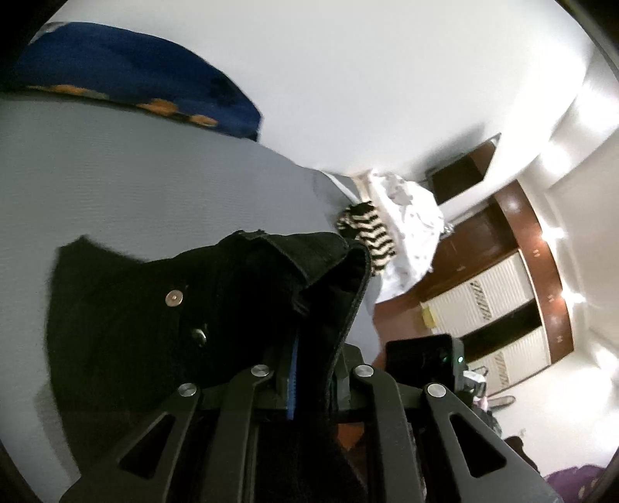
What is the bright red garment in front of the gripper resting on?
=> It's black, not red, and rests on a grey surface.
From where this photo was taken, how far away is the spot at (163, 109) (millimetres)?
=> 289 mm.
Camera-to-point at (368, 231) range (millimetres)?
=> 853 mm.
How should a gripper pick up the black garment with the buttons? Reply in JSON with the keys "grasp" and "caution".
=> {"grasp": "pinch a raised fold of the fabric and lift slowly", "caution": "avoid pulling on the buttons"}
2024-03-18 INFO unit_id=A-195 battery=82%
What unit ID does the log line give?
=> The log line gives the unit ID as A-195.
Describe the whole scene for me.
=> A gripper is reaching over a grey, bed-like surface with a black buttoned garment on it, and a dark blue item with orange patches lies near the top left. Beyond it are a white bundle and something with black and cream stripes. The room has pale walls, brown and white cabinet-like panels, and a row of bright lights.
